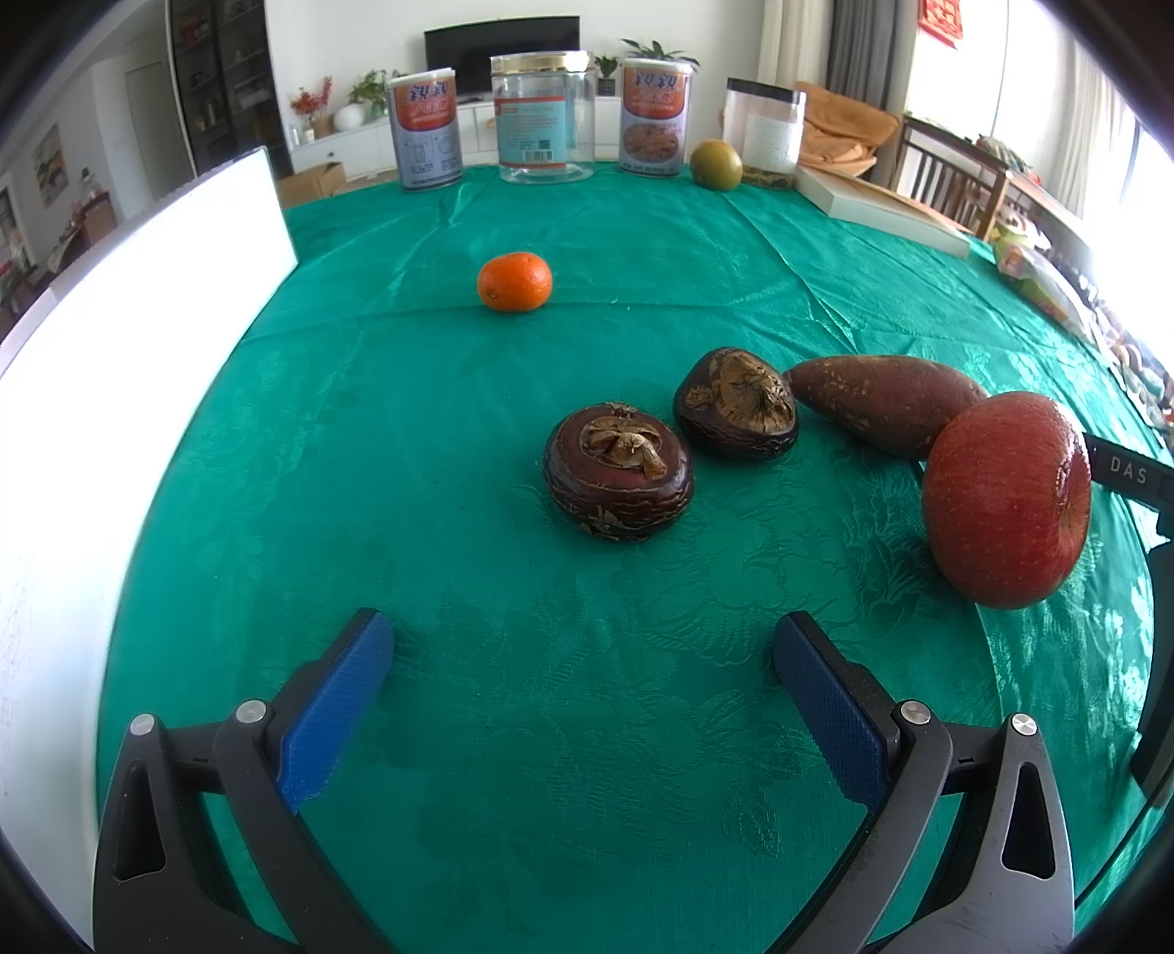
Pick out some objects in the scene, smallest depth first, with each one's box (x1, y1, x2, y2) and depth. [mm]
- brown water chestnut: [544, 402, 694, 540], 118 mm
- brown sweet potato: [787, 355, 988, 459], 128 mm
- brown water chestnut: [674, 347, 798, 459], 133 mm
- red and white can: [387, 68, 463, 191], 275 mm
- clear plastic jar: [723, 79, 806, 189], 307 mm
- white box: [795, 166, 971, 258], 309 mm
- green citrus fruit: [690, 139, 743, 191], 312 mm

